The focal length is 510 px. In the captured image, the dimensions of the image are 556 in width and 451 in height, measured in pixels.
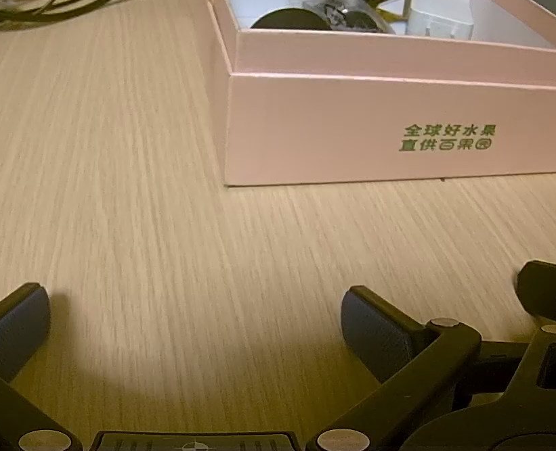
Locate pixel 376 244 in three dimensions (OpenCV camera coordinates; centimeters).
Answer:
(3.9, 0.8, 19.9)

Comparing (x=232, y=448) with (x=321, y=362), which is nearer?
(x=232, y=448)

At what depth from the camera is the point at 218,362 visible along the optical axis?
0.505 ft

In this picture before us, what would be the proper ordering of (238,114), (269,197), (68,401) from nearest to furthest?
(68,401) → (238,114) → (269,197)

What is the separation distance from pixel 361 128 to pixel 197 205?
7.4 cm

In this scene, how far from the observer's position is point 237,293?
17.5 centimetres

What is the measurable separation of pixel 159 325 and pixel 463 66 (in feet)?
0.502

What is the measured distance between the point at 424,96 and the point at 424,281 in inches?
2.87

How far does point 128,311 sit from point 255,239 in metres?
0.057

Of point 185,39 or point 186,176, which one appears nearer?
point 186,176

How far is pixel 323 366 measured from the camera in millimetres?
157

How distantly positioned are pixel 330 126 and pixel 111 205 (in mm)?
94

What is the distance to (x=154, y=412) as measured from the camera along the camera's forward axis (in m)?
0.138

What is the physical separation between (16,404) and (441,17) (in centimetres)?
33.3

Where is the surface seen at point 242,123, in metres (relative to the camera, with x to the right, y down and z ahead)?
(-0.013, -0.039, 0.190)

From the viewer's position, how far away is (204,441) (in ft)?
0.214

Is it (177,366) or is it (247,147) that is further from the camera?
(247,147)

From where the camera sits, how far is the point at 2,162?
0.210 m

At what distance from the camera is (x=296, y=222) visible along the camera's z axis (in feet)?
0.668

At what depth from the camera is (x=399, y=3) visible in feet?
1.017

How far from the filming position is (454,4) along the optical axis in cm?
30.6

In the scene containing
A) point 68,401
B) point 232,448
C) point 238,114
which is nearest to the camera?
point 232,448

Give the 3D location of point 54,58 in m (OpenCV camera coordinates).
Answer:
(-0.141, -0.106, 0.289)
